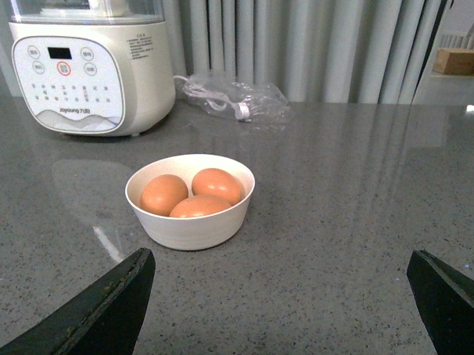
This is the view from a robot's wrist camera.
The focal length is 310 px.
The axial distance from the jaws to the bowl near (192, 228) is 12.4 cm.
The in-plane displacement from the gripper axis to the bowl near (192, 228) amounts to 5.5 cm to the left and 8.3 cm down.
